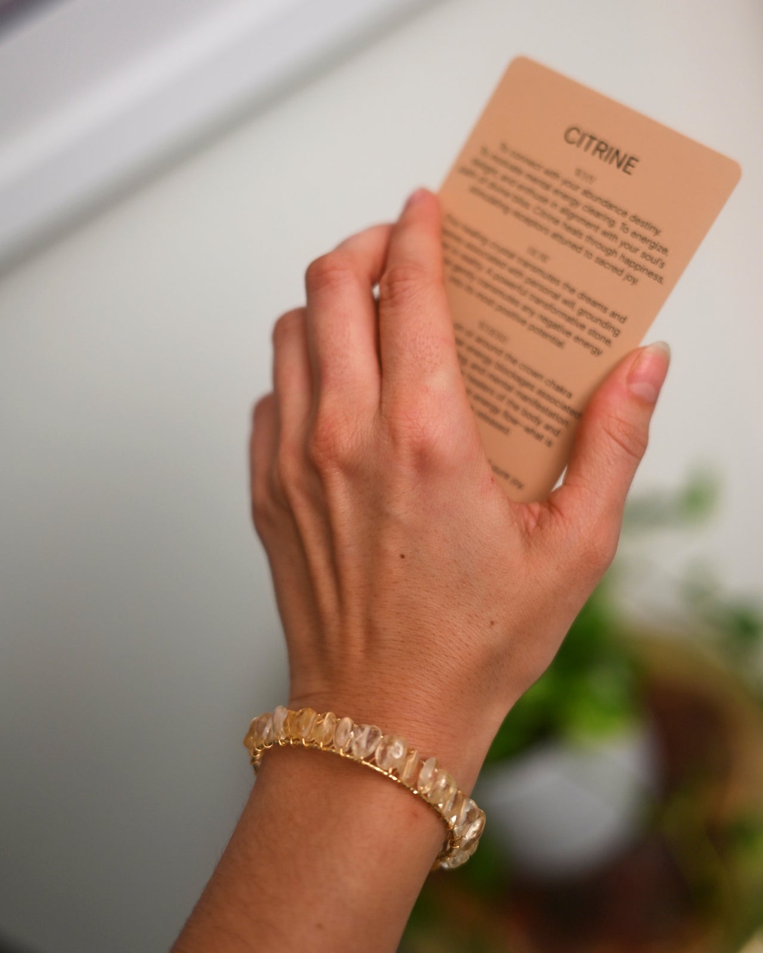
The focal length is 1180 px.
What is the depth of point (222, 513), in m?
0.467
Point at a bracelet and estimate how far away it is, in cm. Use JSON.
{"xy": [381, 762], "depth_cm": 28.8}
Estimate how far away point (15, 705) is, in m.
0.449
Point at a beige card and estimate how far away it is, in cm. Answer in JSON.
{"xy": [562, 255], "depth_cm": 33.3}
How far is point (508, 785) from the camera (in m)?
0.364
